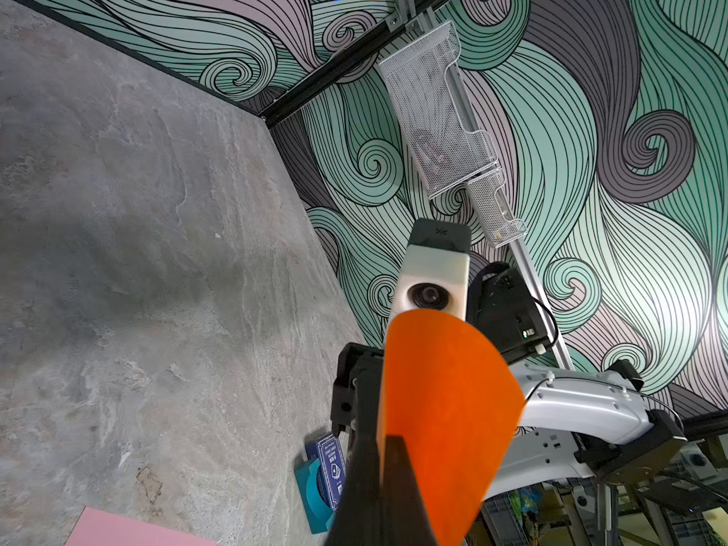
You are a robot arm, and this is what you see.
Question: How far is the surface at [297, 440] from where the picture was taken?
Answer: around 429 millimetres

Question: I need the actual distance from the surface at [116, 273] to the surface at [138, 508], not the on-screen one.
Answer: around 196 millimetres

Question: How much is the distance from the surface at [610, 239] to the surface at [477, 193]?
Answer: around 318 millimetres

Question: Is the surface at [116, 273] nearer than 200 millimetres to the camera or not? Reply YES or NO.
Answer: NO

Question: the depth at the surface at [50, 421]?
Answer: around 229 millimetres

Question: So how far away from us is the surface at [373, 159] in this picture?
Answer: around 743 millimetres

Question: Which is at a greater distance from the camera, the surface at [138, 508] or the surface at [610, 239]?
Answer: the surface at [610, 239]

